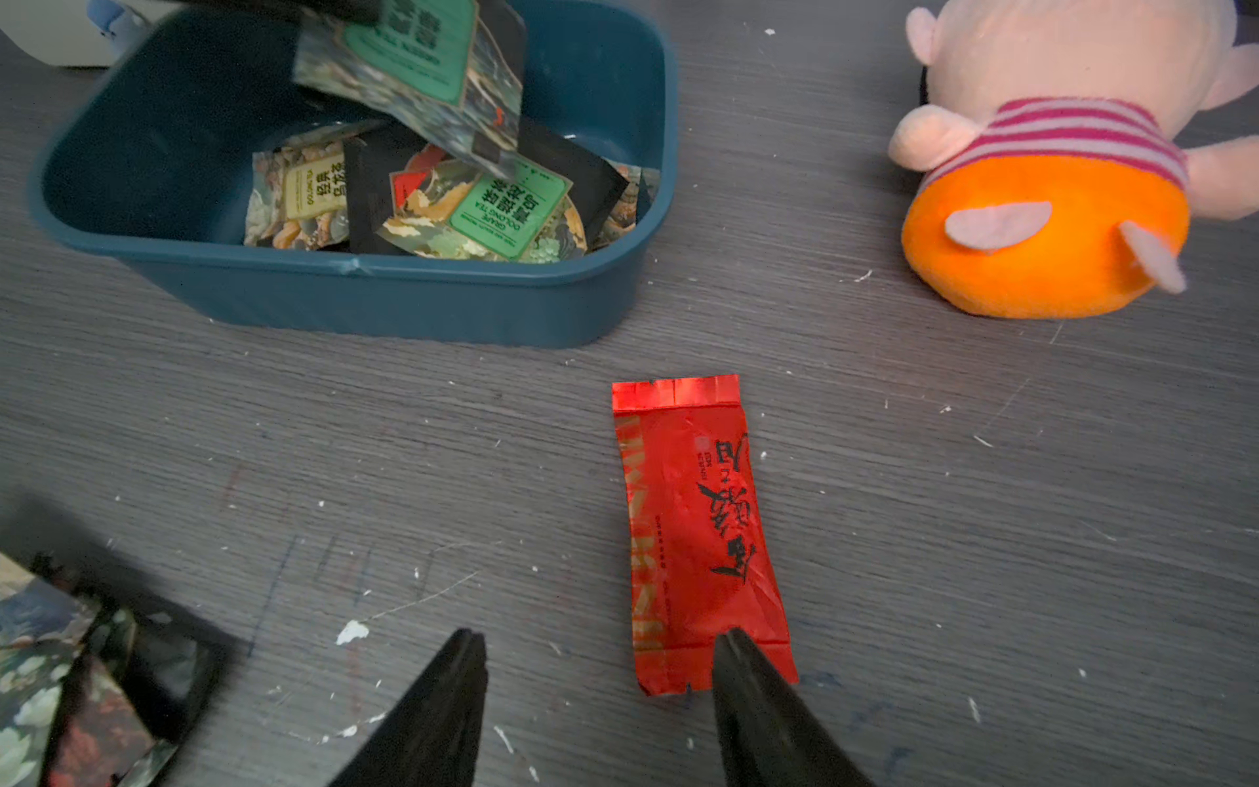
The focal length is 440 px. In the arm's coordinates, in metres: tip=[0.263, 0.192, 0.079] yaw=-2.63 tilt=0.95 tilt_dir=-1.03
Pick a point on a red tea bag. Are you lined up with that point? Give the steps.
Red tea bag: pixel (695, 532)
Where the gripper would land if lowered vertically: (619, 647)
Gap right in the picture ≈ 0.029 m
Gap up in the picture ≈ 0.035 m
Picture right, in the arm's axes = (cos(yaw), sin(yaw)) = (cos(-2.63), sin(-2.63)) = (-0.872, -0.490)
Picture up, in the arm's axes = (-sin(yaw), cos(yaw)) = (0.490, -0.872)
Move = gap right × picture right + gap up × picture up = 0.029 × (-0.872, -0.490) + 0.035 × (0.490, -0.872) = (-0.008, -0.045) m
New position = tip + move = (0.263, 0.192) + (-0.008, -0.045) = (0.255, 0.147) m
Length of the move = √((-0.008)² + (-0.045)²) = 0.046 m
Lined up (within 0.02 m)? 0.046 ≥ 0.02, so no
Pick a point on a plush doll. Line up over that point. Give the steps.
Plush doll: pixel (1048, 191)
Where the gripper would land if lowered vertically: (619, 647)
Gap right in the picture ≈ 0.166 m
Gap up in the picture ≈ 0.144 m
Picture right, in the arm's axes = (cos(yaw), sin(yaw)) = (cos(-2.63), sin(-2.63)) = (-0.872, -0.490)
Picture up, in the arm's axes = (-sin(yaw), cos(yaw)) = (0.490, -0.872)
Move = gap right × picture right + gap up × picture up = 0.166 × (-0.872, -0.490) + 0.144 × (0.490, -0.872) = (-0.074, -0.207) m
New position = tip + move = (0.263, 0.192) + (-0.074, -0.207) = (0.189, -0.015) m
Length of the move = √((-0.074)² + (-0.207)²) = 0.220 m
Lined up to begin with (within 0.02 m)? 0.220 ≥ 0.02, so no
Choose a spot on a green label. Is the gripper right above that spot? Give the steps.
Green label: pixel (416, 47)
Where the gripper would land if lowered vertically: (619, 647)
Gap right in the picture ≈ -0.063 m
Gap up in the picture ≈ 0.163 m
Picture right, in the arm's axes = (cos(yaw), sin(yaw)) = (cos(-2.63), sin(-2.63)) = (-0.872, -0.490)
Picture up, in the arm's axes = (-sin(yaw), cos(yaw)) = (0.490, -0.872)
Move = gap right × picture right + gap up × picture up = -0.063 × (-0.872, -0.490) + 0.163 × (0.490, -0.872) = (0.135, -0.111) m
New position = tip + move = (0.263, 0.192) + (0.135, -0.111) = (0.398, 0.081) m
Length of the move = √(0.135² + (-0.111)²) = 0.175 m
Lined up (within 0.02 m)? 0.175 ≥ 0.02, so no
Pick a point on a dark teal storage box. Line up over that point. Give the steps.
Dark teal storage box: pixel (381, 299)
Where the gripper would land if lowered vertically: (619, 647)
Gap right in the picture ≈ -0.087 m
Gap up in the picture ≈ 0.108 m
Picture right, in the arm's axes = (cos(yaw), sin(yaw)) = (cos(-2.63), sin(-2.63)) = (-0.872, -0.490)
Picture up, in the arm's axes = (-sin(yaw), cos(yaw)) = (0.490, -0.872)
Move = gap right × picture right + gap up × picture up = -0.087 × (-0.872, -0.490) + 0.108 × (0.490, -0.872) = (0.129, -0.052) m
New position = tip + move = (0.263, 0.192) + (0.129, -0.052) = (0.392, 0.140) m
Length of the move = √(0.129² + (-0.052)²) = 0.139 m
Lined up to begin with (within 0.02 m)? 0.139 ≥ 0.02, so no
